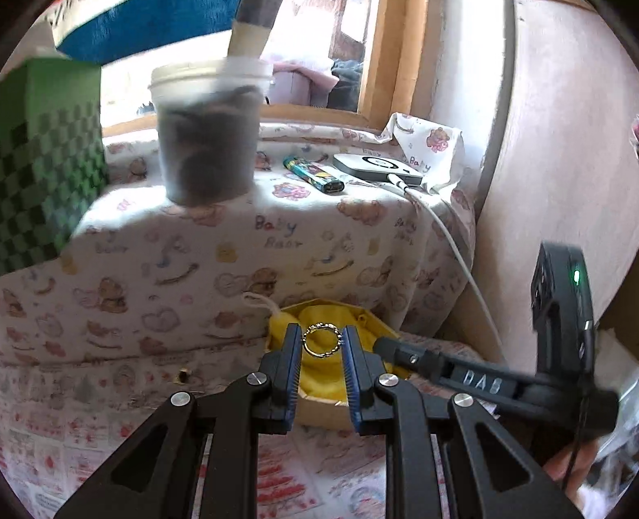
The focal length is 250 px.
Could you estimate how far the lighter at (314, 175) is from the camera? 211mm
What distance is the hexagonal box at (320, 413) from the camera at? 153mm
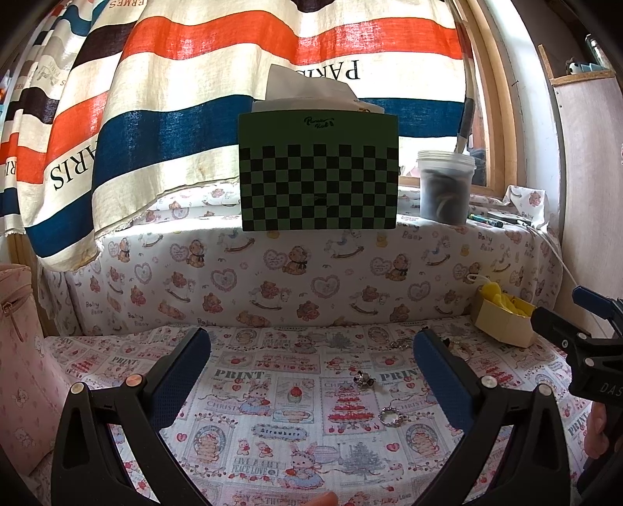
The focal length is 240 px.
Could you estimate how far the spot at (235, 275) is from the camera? 296mm
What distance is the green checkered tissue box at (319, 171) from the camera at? 237mm
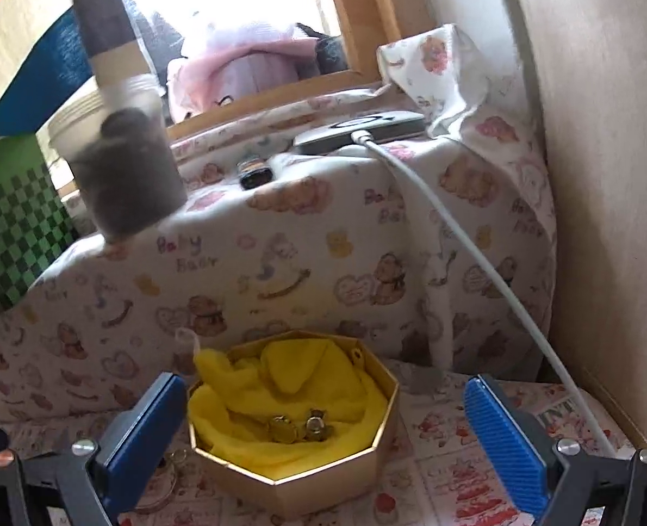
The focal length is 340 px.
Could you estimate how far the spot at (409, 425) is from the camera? 190mm
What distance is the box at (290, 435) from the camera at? 177mm
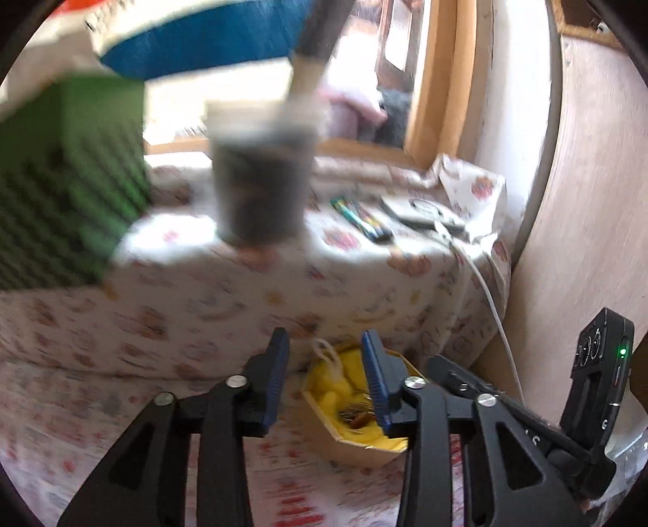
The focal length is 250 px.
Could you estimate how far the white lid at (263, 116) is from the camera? 121mm
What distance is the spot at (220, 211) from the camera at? 164mm
